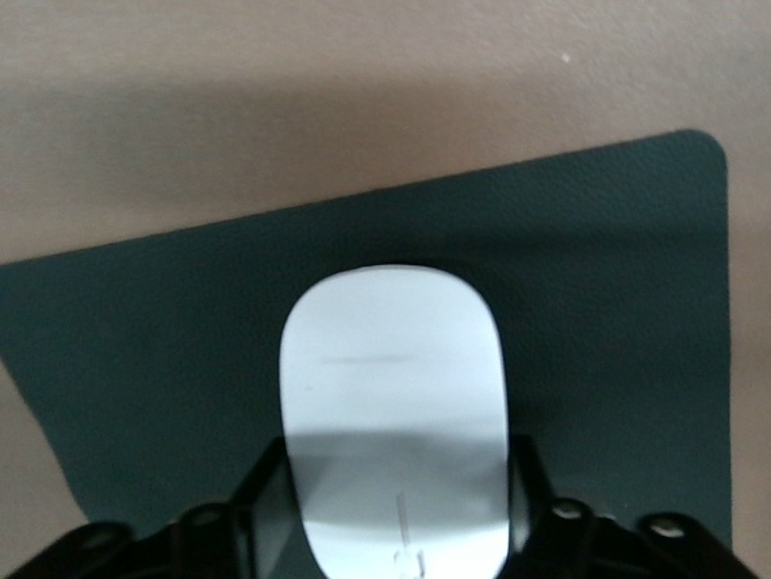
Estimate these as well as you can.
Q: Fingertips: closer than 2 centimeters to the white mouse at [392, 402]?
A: No
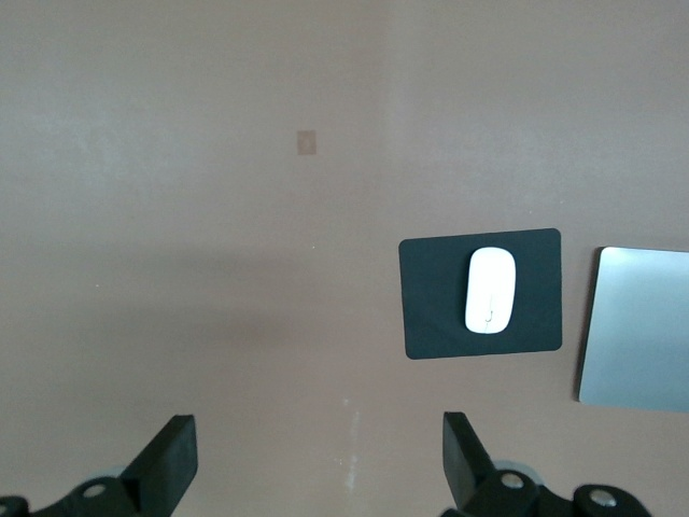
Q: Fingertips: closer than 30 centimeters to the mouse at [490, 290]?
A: No
